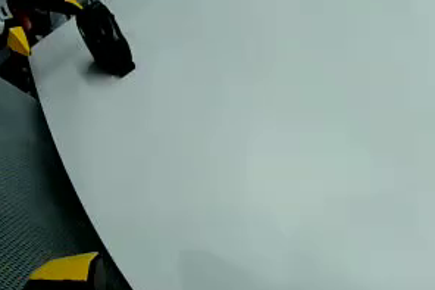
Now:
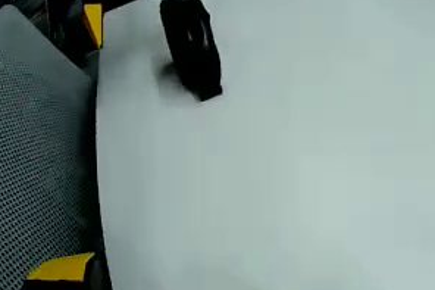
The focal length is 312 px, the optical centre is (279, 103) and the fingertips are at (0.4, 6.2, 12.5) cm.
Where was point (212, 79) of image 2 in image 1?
[126, 59]
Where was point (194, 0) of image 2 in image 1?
[100, 6]
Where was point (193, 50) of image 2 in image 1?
[107, 43]
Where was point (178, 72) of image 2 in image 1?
[98, 64]
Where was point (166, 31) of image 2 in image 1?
[83, 36]
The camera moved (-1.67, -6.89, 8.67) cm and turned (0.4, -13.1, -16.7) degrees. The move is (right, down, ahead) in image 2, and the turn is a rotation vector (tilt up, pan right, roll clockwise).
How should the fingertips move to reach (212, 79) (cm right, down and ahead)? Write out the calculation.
In image 1: (126, 59)
Lens distortion: too large to triangulate
Estimated depth ≈ 29.8 cm
Right of the camera = (x - centre x) × depth / focal length = (212 - 279) × 29.8 / 312 = -6.4 cm
Down from the camera = (y - centre y) × depth / focal length = (79 - 103) × 29.8 / 312 = -2.3 cm
From the fingertips = (right, down, depth) - fingertips = (-6.4, -2.3, 29.8) - (0.4, 6.2, 12.5) = (-6.8, -8.5, 17.3) cm
Between the fingers? no
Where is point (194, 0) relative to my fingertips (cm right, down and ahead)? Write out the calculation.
In image 1: (100, 6)
Lens distortion: too large to triangulate
Estimated depth ≈ 30.4 cm
Right of the camera ≈ -8.8 cm
Down from the camera ≈ -10.8 cm
From the fingertips = (right, down, depth) - fingertips = (-8.8, -10.8, 30.4) - (0.4, 6.2, 12.5) = (-9.2, -17.0, 17.9) cm
Between the fingers? no
